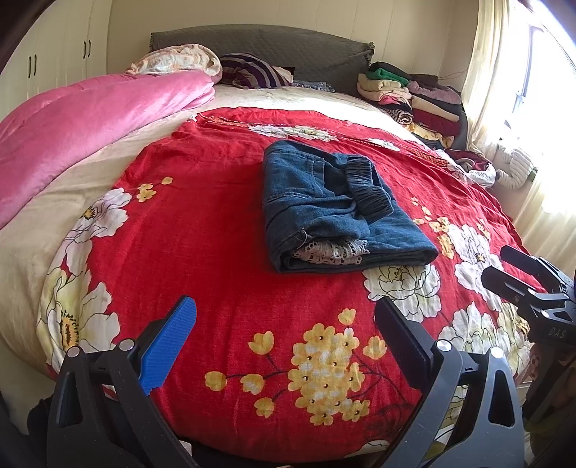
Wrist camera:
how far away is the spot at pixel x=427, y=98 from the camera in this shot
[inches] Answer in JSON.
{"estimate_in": 49.7}
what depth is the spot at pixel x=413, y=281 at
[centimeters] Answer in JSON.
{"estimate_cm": 20.5}
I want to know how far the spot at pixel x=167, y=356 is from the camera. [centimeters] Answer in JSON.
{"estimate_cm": 7.5}
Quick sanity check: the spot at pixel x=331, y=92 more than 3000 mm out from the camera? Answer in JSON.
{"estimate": false}
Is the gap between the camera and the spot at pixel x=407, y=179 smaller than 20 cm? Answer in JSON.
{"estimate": false}
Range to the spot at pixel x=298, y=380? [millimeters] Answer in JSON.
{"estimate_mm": 138}
